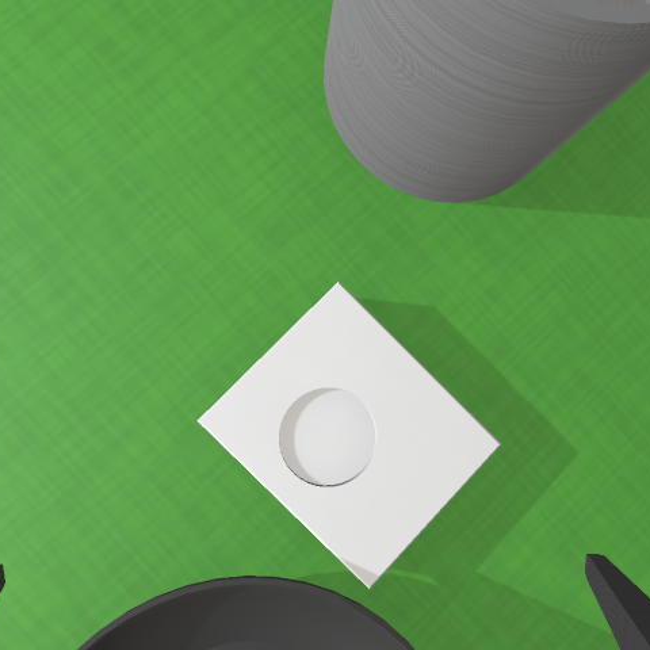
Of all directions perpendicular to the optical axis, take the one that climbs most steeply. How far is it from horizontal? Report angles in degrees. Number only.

6

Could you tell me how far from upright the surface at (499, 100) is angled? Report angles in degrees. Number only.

0

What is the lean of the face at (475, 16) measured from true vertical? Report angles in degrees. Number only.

0

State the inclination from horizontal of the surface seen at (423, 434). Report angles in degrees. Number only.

0

